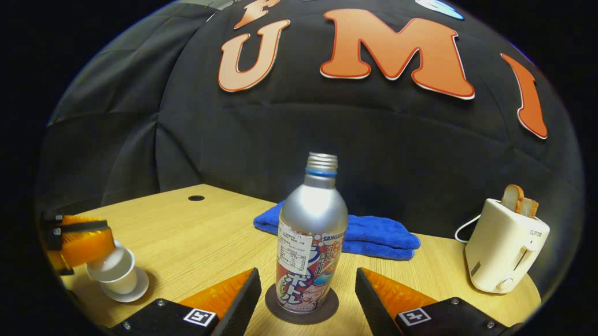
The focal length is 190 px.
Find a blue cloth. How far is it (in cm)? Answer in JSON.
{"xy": [377, 237], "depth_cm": 31.0}
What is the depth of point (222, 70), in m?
0.448
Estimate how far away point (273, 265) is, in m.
0.247
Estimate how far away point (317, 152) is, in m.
0.418
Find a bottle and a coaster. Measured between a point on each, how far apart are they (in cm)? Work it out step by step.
Bottle: pixel (313, 216), depth ≈ 12.4 cm
Coaster: pixel (308, 318), depth ≈ 15.5 cm
Gap across the image ≈ 13.1 cm
Depth gap = 15.5 − 12.4 = 3.1 cm
Total distance = √(gap across the image² + depth gap²) = √(13.1² + 3.1²) = 13.5 cm
